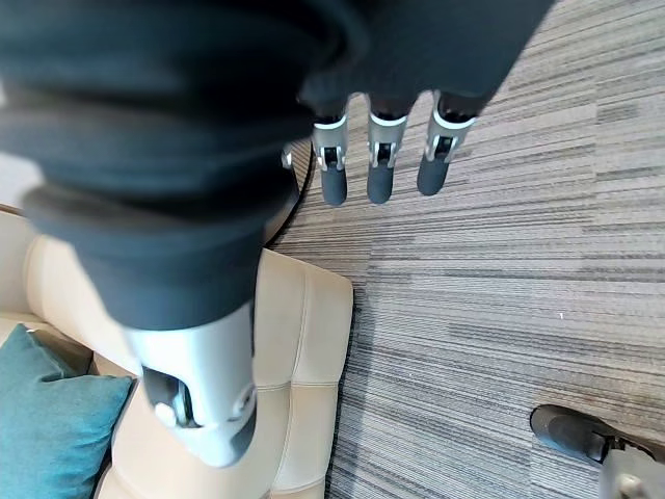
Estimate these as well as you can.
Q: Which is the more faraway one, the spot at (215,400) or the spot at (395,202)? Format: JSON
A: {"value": "spot at (395,202)"}
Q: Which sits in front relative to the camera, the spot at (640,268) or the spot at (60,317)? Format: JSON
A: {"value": "spot at (640,268)"}
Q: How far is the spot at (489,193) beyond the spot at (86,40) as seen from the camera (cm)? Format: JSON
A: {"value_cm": 62.9}
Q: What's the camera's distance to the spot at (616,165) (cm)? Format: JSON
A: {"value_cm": 55.2}
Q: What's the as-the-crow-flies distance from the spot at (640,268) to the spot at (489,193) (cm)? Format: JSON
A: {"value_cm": 26.5}
